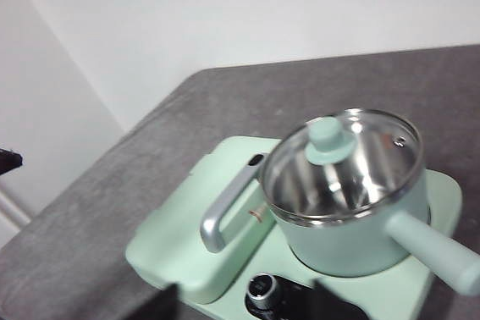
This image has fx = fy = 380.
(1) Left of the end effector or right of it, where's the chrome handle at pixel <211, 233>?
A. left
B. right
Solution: A
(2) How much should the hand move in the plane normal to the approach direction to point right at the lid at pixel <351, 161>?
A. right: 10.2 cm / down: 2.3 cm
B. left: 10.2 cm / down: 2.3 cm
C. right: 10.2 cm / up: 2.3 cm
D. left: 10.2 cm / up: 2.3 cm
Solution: A
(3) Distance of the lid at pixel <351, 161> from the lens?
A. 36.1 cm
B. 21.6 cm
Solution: A
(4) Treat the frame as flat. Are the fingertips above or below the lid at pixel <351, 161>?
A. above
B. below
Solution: B
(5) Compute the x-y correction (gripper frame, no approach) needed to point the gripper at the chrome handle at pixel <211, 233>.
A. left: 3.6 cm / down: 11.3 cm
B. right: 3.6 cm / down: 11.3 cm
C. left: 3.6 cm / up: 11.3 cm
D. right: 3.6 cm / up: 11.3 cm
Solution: A
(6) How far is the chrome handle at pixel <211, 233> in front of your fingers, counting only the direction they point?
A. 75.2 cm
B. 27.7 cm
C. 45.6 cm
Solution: B
